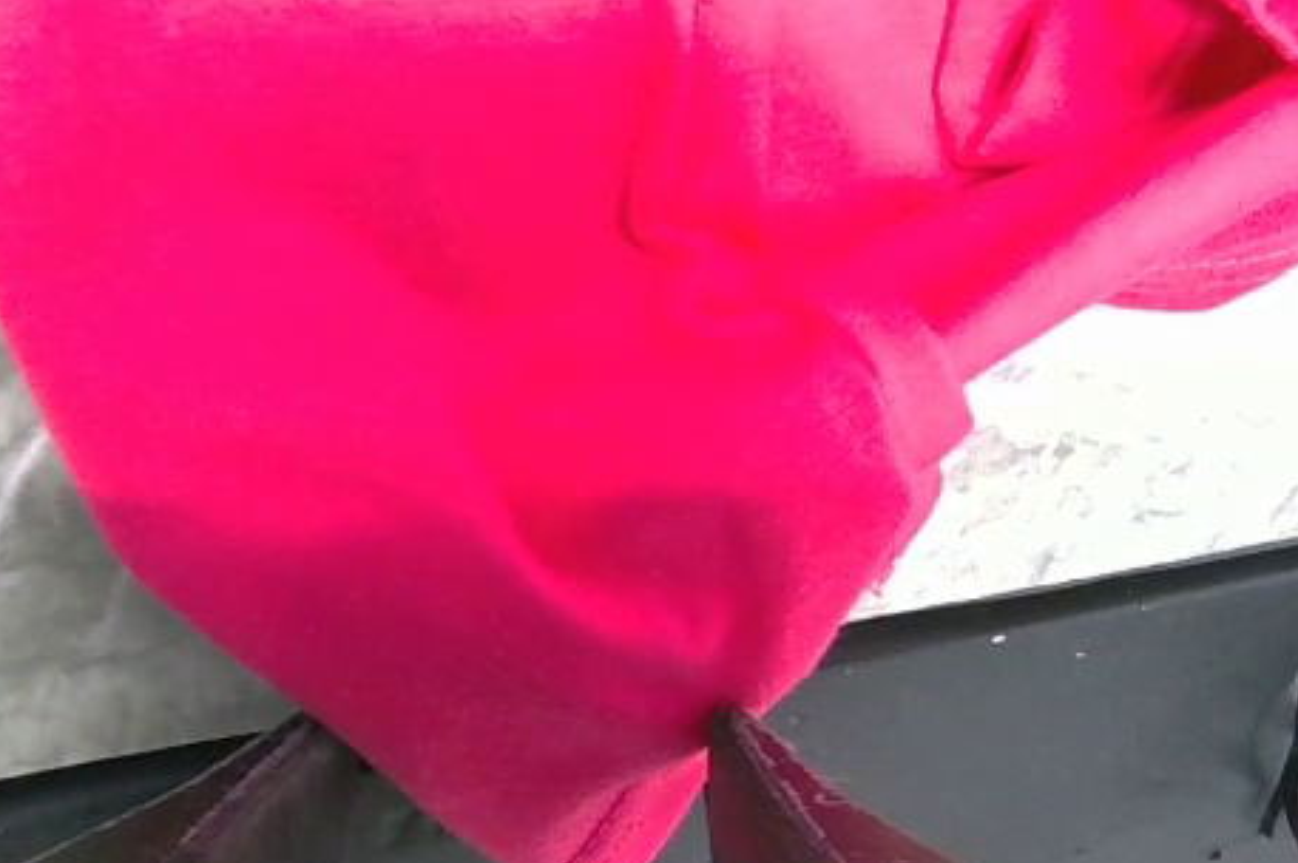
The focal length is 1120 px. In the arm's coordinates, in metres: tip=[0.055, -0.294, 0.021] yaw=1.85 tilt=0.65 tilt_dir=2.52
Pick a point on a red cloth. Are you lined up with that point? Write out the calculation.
Red cloth: pixel (504, 290)
Spot straight below the gripper: (528, 726)
Offset right in the picture ≈ 0.000 m
Offset up in the picture ≈ 0.056 m
Picture right, in the arm's axes = (cos(yaw), sin(yaw)) = (cos(1.85), sin(1.85)) = (-0.276, 0.961)
Picture up, in the arm's axes = (-sin(yaw), cos(yaw)) = (-0.961, -0.276)
Move = offset right * picture right + offset up * picture up = 0.000 * (-0.276, 0.961) + 0.056 * (-0.961, -0.276) = (-0.054, -0.015) m
Goal = tip + move = (0.055, -0.294) + (-0.054, -0.015) = (0.001, -0.309) m
Length of the move = sqrt((-0.054)^2 + (-0.015)^2) = 0.056 m
Lined up (within 0.02 m)? 0.056 >= 0.02, so no
